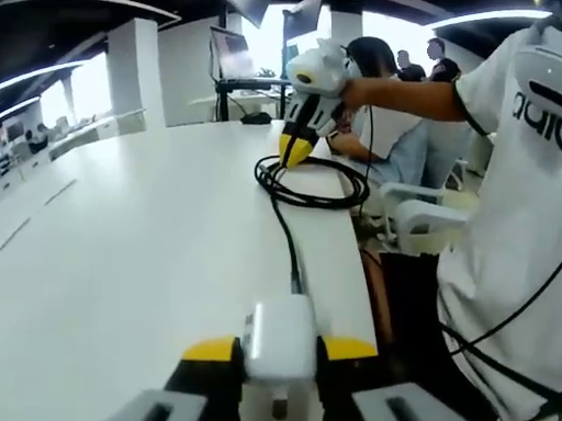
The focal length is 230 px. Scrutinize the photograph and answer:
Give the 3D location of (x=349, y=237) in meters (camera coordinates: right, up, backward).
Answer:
(0.066, -0.025, -0.214)

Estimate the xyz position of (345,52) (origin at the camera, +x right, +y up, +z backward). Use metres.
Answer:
(0.090, 0.224, -0.259)

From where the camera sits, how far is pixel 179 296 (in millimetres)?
153

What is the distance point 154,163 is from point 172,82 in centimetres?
489.7

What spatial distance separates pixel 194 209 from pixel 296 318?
19.6cm

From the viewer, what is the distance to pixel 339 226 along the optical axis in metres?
0.229

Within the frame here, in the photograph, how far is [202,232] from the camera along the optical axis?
0.725 feet

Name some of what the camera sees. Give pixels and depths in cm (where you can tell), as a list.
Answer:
- white table [105,242]: 20.3 cm
- white chair [418,215]: 41.6 cm
- coil [312,185]: 30.6 cm
- white shirt [544,220]
- white charger adapter [279,339]: 9.3 cm
- black Type-C cable [285,226]

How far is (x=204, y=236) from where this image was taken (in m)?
0.216

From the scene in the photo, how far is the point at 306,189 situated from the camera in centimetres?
29.9

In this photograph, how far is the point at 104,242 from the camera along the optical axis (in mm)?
203

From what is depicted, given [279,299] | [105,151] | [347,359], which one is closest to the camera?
[347,359]

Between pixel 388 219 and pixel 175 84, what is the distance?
4974 mm

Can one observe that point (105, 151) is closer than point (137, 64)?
Yes

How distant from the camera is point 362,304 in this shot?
148 millimetres

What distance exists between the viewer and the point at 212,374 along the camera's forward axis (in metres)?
0.065

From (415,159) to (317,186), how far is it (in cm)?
63.9

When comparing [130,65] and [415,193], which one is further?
[130,65]
